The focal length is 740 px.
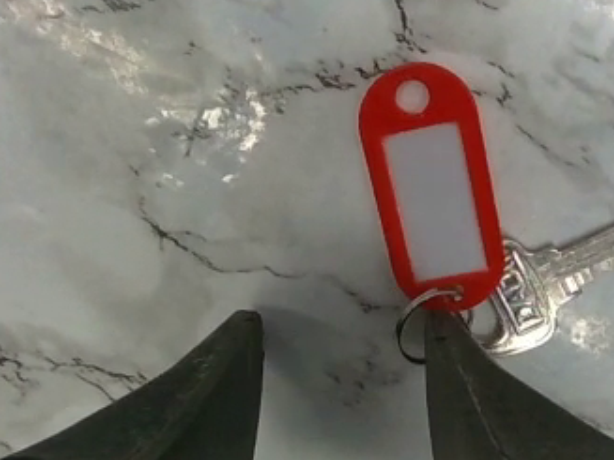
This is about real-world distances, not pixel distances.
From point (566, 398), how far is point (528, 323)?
20 mm

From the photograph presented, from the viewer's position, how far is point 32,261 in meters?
0.16

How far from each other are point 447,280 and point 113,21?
0.08 m

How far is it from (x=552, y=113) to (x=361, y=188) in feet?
0.13

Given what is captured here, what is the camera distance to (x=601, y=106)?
0.13 metres

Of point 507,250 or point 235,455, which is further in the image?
point 507,250

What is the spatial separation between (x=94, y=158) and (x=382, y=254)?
0.06 m

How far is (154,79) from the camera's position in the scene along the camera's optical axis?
0.456 ft

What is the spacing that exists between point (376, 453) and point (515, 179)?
0.228 feet

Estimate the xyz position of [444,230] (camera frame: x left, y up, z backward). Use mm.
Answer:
(-27, 0, -143)

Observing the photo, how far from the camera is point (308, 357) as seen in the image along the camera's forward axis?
0.514ft

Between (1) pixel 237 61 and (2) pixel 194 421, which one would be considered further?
(1) pixel 237 61

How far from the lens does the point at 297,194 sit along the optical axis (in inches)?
5.67

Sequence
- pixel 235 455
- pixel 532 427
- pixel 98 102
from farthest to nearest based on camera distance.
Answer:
pixel 98 102
pixel 235 455
pixel 532 427

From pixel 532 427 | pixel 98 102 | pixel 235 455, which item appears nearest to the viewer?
pixel 532 427

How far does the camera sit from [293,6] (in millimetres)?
131

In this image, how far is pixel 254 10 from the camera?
0.13m

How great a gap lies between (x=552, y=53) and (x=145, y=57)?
74mm

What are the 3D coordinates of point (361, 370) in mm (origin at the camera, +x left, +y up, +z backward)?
(-12, -30, -157)

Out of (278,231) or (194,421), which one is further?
(278,231)

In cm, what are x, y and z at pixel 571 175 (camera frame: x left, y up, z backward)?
(-5.0, 1.0, -13.6)

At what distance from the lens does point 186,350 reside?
0.16 metres

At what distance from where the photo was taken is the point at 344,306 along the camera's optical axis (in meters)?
0.15
